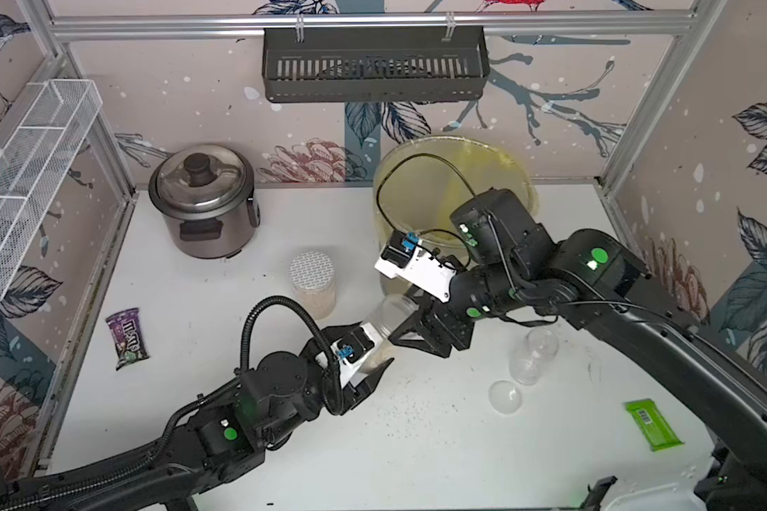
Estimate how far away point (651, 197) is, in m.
1.129
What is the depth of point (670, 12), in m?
0.943
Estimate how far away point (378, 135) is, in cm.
118.9
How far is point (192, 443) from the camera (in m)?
0.559
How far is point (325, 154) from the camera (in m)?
1.230
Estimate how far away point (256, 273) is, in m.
1.079
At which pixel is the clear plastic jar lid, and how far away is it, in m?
(503, 395), 0.908 m
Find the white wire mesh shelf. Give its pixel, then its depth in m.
(63, 108), 0.947 m
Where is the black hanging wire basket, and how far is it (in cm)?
(343, 64), 108.0 cm
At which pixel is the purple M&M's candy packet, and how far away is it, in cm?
(129, 347), 94.7 cm
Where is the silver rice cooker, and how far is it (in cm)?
(203, 193), 98.7 cm
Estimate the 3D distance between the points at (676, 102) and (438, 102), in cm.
47.7
